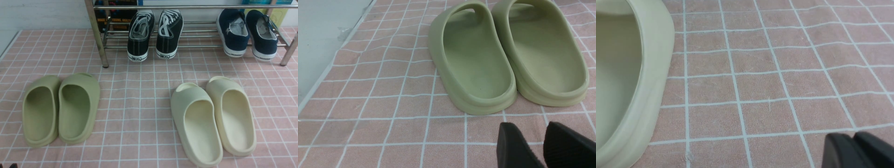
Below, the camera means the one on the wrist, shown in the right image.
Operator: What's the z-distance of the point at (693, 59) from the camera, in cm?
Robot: 35.3 cm
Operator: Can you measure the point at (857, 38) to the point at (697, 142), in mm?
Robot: 236 mm
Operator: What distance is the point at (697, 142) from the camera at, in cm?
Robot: 27.4 cm
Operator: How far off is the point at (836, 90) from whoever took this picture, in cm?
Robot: 33.1 cm
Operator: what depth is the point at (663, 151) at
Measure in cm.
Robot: 26.5 cm
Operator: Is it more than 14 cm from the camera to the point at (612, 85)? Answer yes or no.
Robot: Yes
